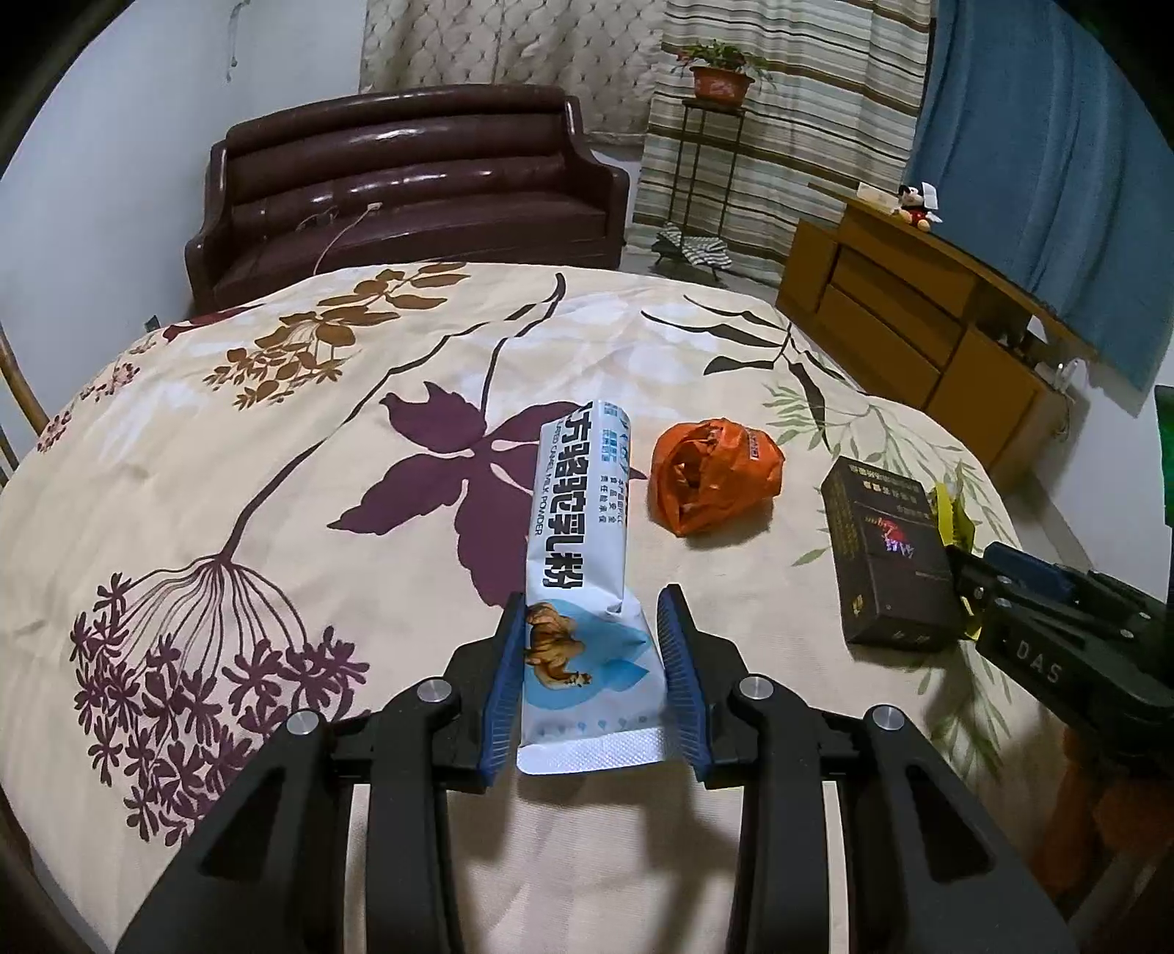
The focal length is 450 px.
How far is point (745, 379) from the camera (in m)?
0.259
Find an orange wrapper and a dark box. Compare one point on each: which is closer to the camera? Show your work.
Orange wrapper: pixel (715, 468), depth ~ 15.7 cm
Dark box: pixel (899, 601), depth ~ 13.5 cm
Compare the depths: 13.5 < 15.7
Answer: dark box
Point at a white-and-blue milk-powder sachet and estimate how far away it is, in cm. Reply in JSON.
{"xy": [593, 687], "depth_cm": 10.1}
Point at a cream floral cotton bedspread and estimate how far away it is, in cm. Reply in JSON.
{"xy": [279, 508], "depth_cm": 15.7}
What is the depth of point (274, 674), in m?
0.111
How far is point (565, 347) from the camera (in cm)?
25.5
